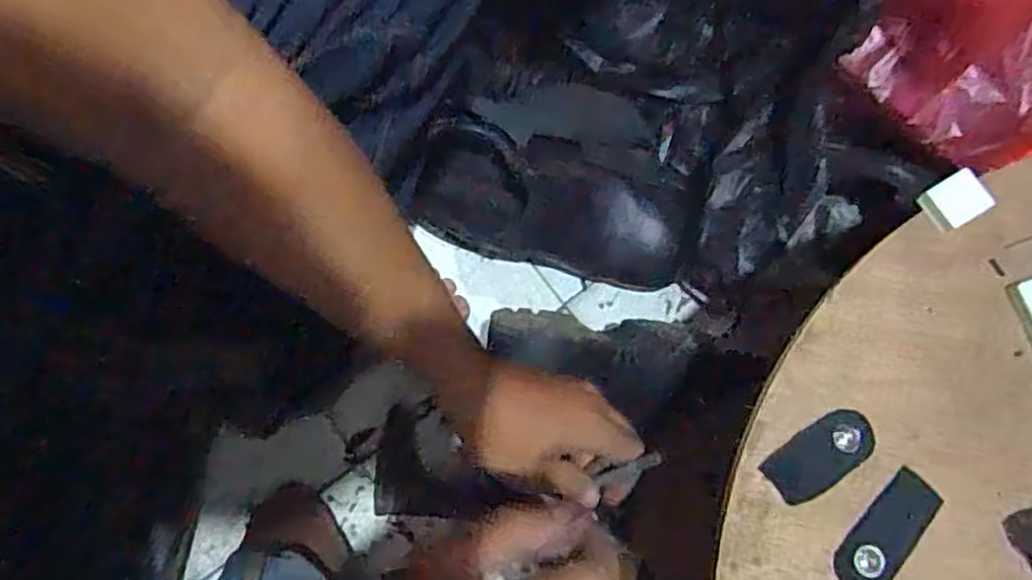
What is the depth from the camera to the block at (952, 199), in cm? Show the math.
Edges: (929, 218), (984, 184)
Physical size across the line of sight ≈ 3.4 cm
Apparent size = √((984 - 929)² + (218 - 184)²) = 65 px
Focal length ≈ 720 px
Distance = focal length × physical size / apparent size = 720 × 3.4 / 65 = 37.7 cm
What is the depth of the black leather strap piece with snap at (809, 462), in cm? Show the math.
Edges: (776, 490), (866, 417)
Physical size across the line of sight ≈ 5.6 cm
Apparent size = √((866 - 776)² + (490 - 417)²) = 116 px
Distance = focal length × physical size / apparent size = 720 × 5.6 / 116 = 34.8 cm
